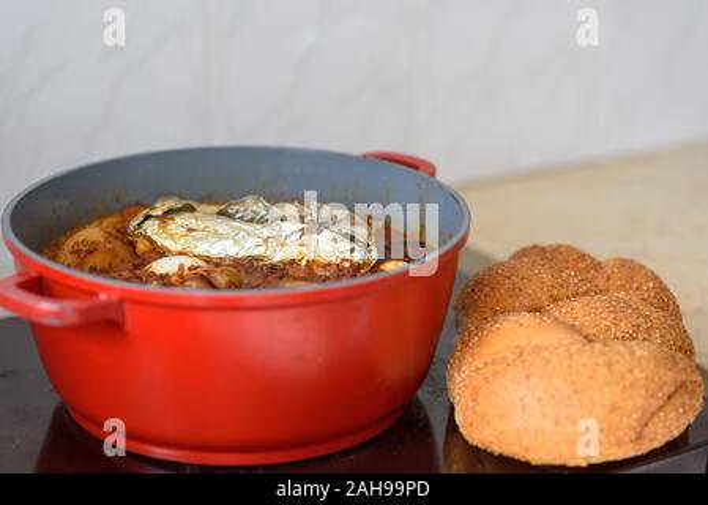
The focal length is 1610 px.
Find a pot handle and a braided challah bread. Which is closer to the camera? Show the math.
Pot handle: pixel (404, 161), depth: about 110.7 cm
Braided challah bread: pixel (571, 360), depth: about 90.4 cm
Comparison: 90.4 < 110.7
Closer: braided challah bread
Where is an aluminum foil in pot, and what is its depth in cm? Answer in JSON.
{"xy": [257, 232], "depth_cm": 98.9}
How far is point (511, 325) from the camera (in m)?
0.947
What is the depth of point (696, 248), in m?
1.376
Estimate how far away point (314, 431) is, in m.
0.909
